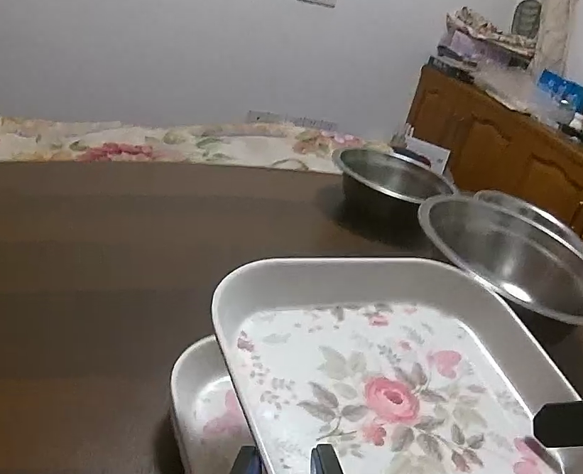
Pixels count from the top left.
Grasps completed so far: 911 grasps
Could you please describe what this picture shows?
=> Pale rectangular trays with a floral print and some shiny metal bowls are on a dark table, with a flowery fabric and a wooden cabinet behind.
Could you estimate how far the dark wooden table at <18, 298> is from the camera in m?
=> 0.29 metres
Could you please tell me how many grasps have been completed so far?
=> 911 grasps
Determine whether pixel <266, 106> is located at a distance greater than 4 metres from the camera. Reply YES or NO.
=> NO
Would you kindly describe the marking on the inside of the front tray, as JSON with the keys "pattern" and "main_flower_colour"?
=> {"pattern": "floral", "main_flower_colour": "pink"}
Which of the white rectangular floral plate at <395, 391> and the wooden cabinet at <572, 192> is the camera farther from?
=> The wooden cabinet
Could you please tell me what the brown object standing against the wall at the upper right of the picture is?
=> It is a wooden cabinet with various items piled on top.
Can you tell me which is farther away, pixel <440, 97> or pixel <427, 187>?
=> Pixel <440, 97>
